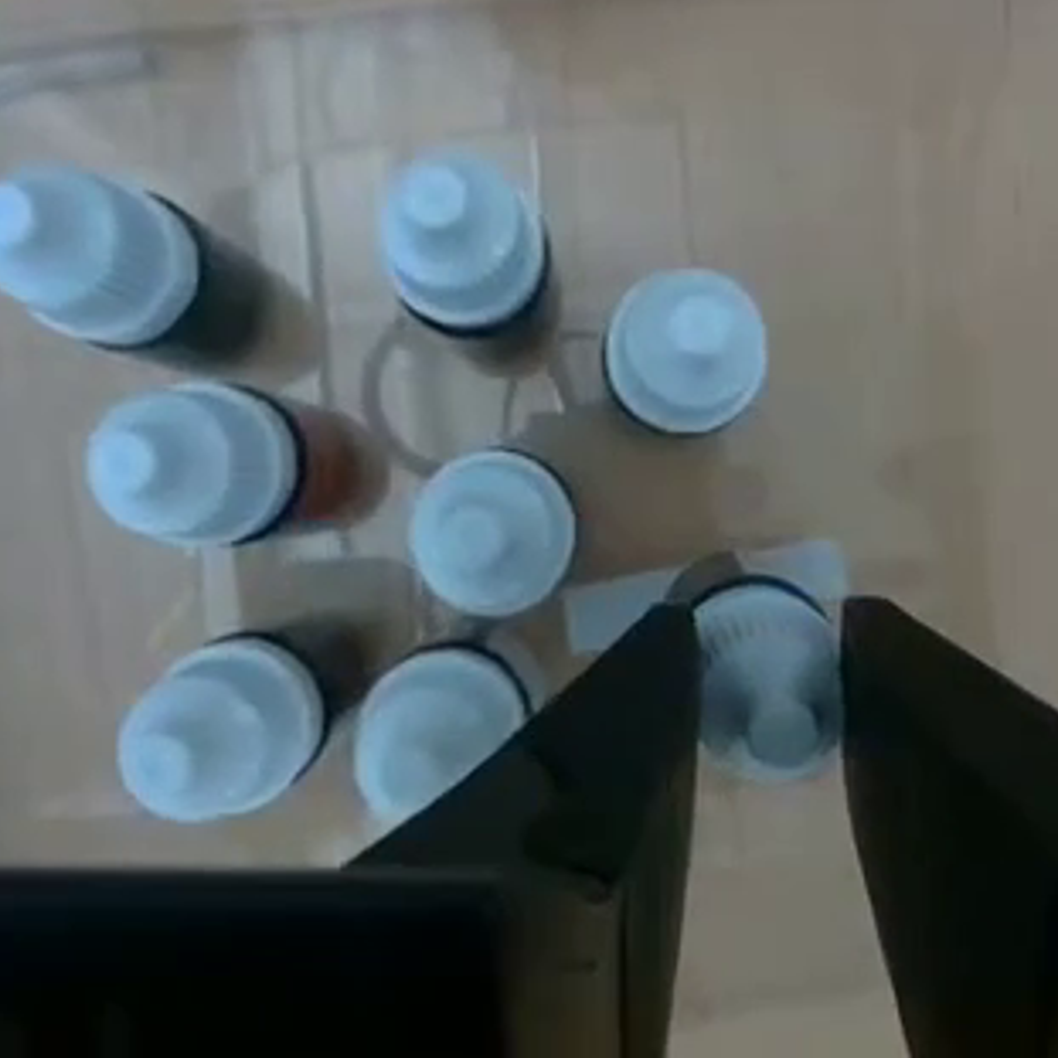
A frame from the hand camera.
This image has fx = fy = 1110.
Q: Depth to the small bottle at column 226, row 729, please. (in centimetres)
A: About 10 cm
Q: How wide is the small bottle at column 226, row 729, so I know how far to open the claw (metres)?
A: About 0.02 m
